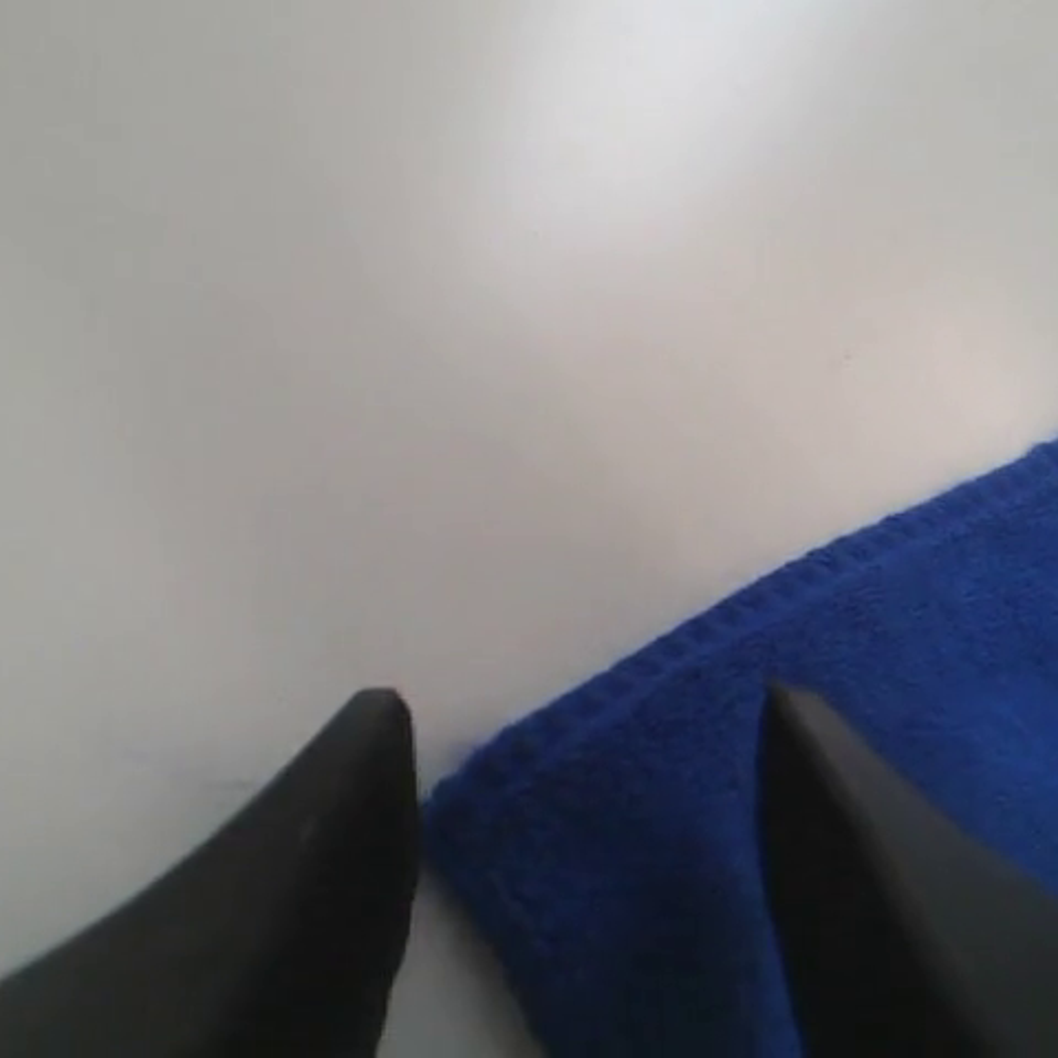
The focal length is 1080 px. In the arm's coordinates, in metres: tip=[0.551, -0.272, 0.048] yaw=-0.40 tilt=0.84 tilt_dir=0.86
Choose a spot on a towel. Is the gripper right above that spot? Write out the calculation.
Towel: at (1050, 640)
Going straight down, the gripper lands at: (533, 793)
Offset right in the picture ~ 0.078 m
Offset up in the picture ~ 0.025 m
Picture right, in the arm's axes = (cos(yaw), sin(yaw)) = (cos(-0.40), sin(-0.40)) = (0.921, -0.389)
Picture up, in the arm's axes = (-sin(yaw), cos(yaw)) = (0.389, 0.921)
Move = offset right * picture right + offset up * picture up = 0.078 * (0.921, -0.389) + 0.025 * (0.389, 0.921) = (0.082, -0.007) m
Goal = tip + move = (0.551, -0.272) + (0.082, -0.007) = (0.633, -0.279) m
Length of the move = sqrt(0.082**2 + (-0.007)**2) = 0.082 m
Lined up (within 0.02 m)? 0.082 >= 0.02, so no
